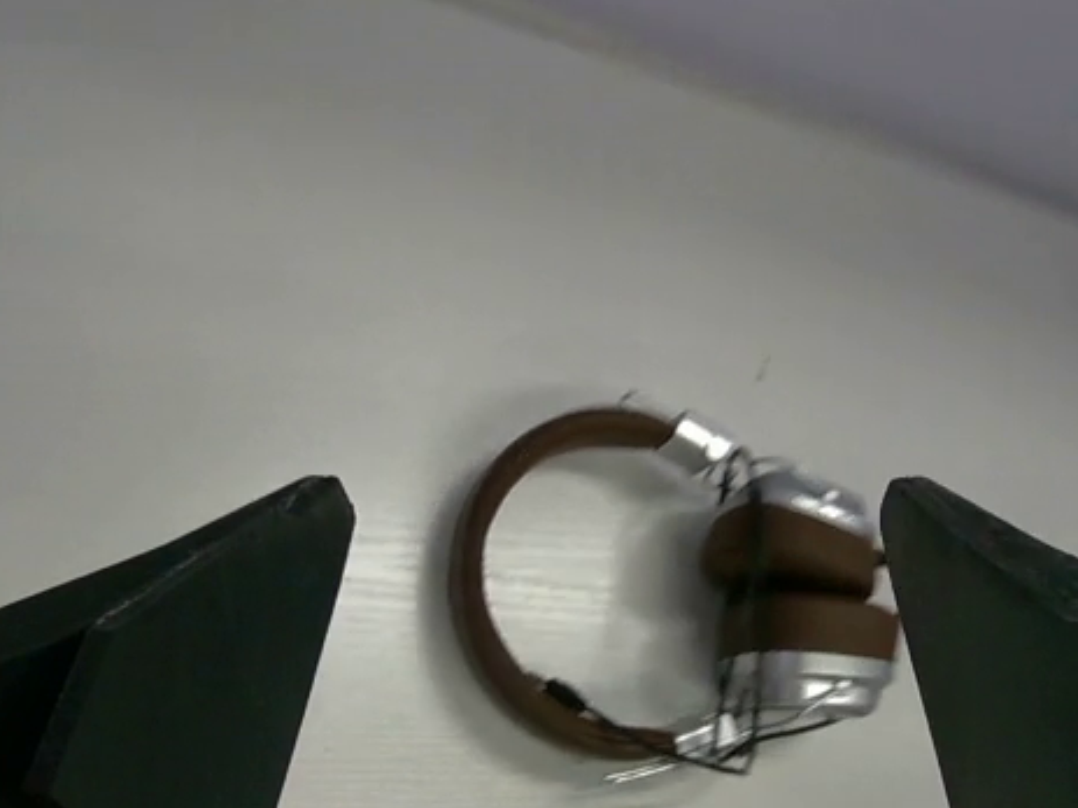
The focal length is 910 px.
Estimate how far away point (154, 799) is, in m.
0.094
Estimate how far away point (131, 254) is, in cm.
36.2
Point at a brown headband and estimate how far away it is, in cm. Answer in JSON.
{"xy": [580, 429], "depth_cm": 40.3}
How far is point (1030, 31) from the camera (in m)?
0.562
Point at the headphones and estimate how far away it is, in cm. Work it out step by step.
Location: (792, 557)
Edge pixels: (653, 757), (698, 417)
Span in the image = sqrt((698 - 653)**2 + (757 - 417)**2) = 343 px
Actual span ~ 14.6 cm
Depth = focal length * actual span / span in the image = 910 * 14.6 / 343 = 38.7 cm
